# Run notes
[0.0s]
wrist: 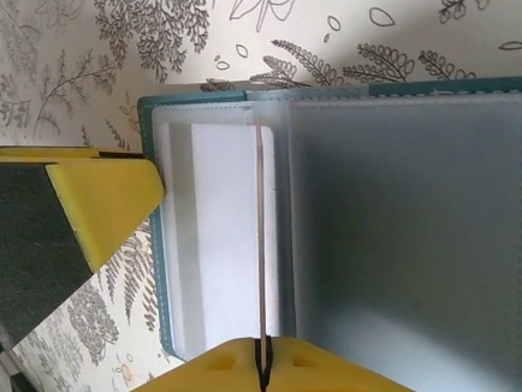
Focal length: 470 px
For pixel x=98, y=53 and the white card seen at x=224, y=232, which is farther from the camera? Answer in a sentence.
It's pixel x=98, y=53.
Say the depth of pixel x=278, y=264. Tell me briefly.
Roughly 13.5 centimeters from the viewpoint.
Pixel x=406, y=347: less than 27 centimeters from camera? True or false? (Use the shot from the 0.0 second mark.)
True.
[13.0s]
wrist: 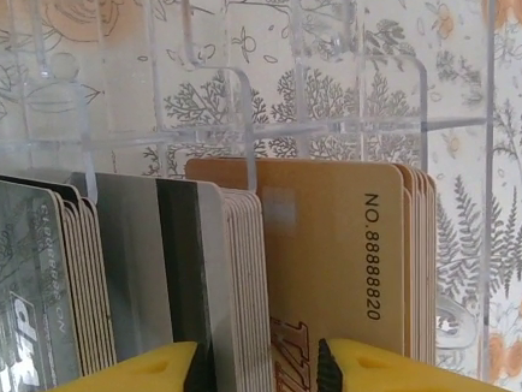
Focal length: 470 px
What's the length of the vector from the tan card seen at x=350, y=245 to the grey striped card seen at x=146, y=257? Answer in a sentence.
My estimate is 4.1 centimeters.
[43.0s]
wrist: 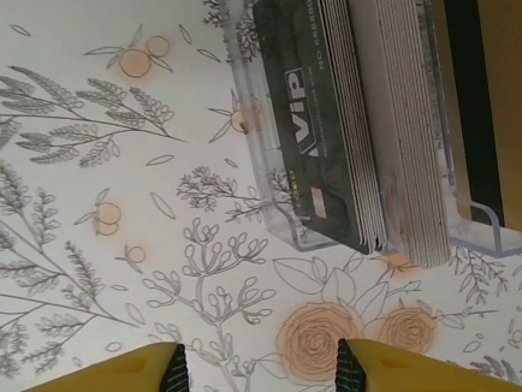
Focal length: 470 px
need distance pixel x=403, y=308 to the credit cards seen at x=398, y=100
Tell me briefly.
Roughly 12.4 centimeters in a straight line.
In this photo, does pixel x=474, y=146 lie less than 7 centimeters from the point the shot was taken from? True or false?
False.
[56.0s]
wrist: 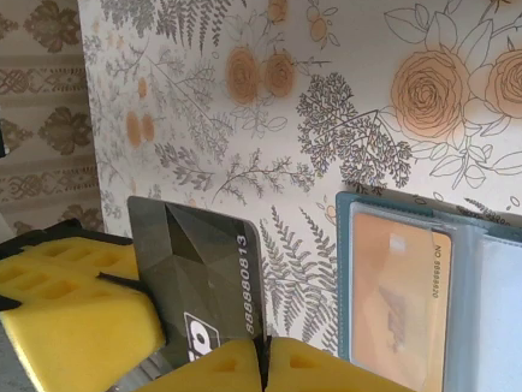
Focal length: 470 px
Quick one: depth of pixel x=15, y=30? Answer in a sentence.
It's about 59.6 centimeters away.
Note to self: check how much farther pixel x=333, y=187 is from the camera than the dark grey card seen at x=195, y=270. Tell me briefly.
Around 16.5 centimeters, I think.
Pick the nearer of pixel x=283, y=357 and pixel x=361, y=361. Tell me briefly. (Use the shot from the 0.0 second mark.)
Looks like pixel x=283, y=357.
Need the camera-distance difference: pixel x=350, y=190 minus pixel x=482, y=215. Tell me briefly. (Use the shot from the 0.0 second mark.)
2.3 centimeters farther.
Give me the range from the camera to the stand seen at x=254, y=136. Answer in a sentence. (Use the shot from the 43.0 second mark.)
It's roughly 19.1 centimeters from the lens.
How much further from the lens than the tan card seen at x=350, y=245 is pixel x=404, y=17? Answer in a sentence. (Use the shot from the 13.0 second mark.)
It's 14.0 centimeters farther away.
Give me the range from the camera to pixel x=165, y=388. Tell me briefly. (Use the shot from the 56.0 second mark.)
7.2 centimeters.
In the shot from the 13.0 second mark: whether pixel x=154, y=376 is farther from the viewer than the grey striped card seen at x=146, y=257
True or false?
False.
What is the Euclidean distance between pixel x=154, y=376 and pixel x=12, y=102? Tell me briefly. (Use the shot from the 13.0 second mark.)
approx 9.5 centimeters
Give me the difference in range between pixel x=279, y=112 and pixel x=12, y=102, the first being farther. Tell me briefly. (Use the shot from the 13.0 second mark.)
Roughly 5.8 centimeters.
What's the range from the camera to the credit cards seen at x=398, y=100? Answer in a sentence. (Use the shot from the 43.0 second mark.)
It's 12.2 centimeters away.
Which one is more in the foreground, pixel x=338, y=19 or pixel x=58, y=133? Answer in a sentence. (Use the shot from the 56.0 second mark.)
Pixel x=338, y=19 is in front.
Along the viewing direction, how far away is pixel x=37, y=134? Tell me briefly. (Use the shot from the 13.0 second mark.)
13.6 centimeters, roughly.
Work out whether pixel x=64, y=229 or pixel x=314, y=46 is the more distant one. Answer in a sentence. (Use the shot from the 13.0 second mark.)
Pixel x=314, y=46 is deeper.
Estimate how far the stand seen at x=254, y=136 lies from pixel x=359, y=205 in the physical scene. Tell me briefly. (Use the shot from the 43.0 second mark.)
6.5 centimeters
